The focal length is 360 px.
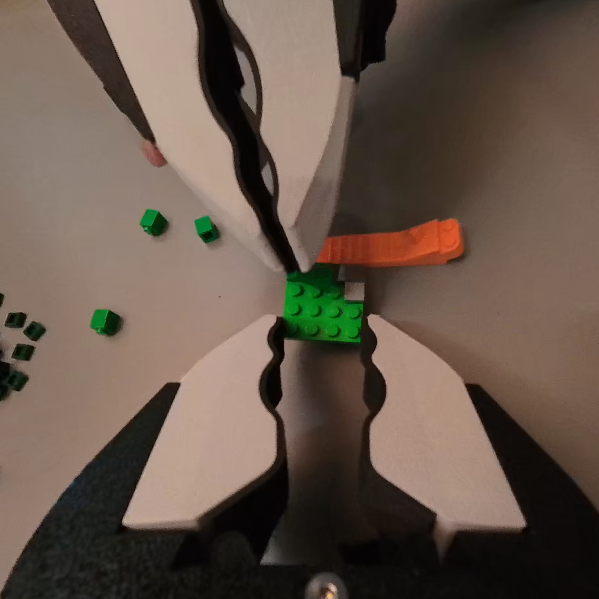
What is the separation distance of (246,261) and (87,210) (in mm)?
111

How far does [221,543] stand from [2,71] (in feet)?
1.313

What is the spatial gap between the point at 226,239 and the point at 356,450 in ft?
0.403

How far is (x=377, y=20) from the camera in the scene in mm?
117

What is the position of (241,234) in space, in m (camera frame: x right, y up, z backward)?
(-0.019, 0.020, -0.126)

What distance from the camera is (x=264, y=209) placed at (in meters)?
0.121

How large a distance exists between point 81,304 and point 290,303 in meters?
0.122

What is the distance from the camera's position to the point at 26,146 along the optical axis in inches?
10.63

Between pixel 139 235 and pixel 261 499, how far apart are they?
18.0cm

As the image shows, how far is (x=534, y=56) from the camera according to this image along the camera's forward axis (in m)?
0.201

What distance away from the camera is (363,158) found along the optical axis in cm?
19.8

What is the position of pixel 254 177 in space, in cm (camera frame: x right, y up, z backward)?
(-1.4, 3.8, -12.5)

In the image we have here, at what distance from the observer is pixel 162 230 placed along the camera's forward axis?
0.208 meters

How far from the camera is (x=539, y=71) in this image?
0.196 metres

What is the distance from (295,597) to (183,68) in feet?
0.408

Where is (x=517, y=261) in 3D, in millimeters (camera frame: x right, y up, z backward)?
(94, 15, -152)

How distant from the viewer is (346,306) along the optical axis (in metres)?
0.145

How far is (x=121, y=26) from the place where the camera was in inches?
4.33
